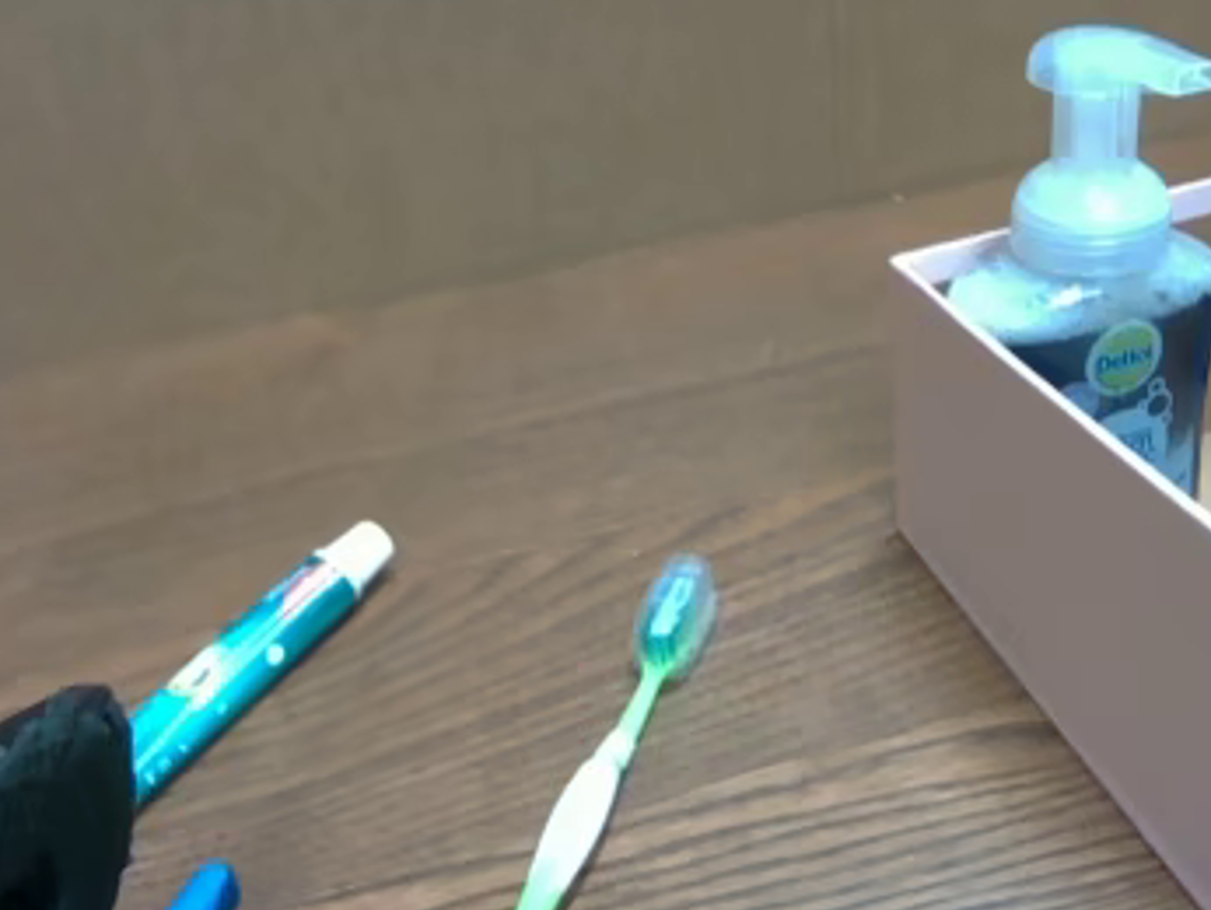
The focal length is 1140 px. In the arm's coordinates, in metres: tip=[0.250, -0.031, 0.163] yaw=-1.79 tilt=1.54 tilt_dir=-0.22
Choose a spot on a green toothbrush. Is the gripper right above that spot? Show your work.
Green toothbrush: at (684, 600)
Going straight down, the gripper lands: below the image
Gap right in the image ≈ -0.019 m
Gap up in the image ≈ 0.200 m
Image right, in the arm's axes = (cos(yaw), sin(yaw)) = (cos(-1.79), sin(-1.79)) = (-0.217, -0.976)
Image up, in the arm's axes = (-sin(yaw), cos(yaw)) = (0.976, -0.217)
Move = gap right · image right + gap up · image up = -0.019 · (-0.217, -0.976) + 0.200 · (0.976, -0.217) = (0.199, -0.025) m
Target = tip + move = (0.250, -0.031) + (0.199, -0.025) = (0.449, -0.056) m
Length of the move = √(0.199² + (-0.025)²) = 0.201 m
Lined up (within 0.02 m)? 0.201 ≥ 0.02, so no
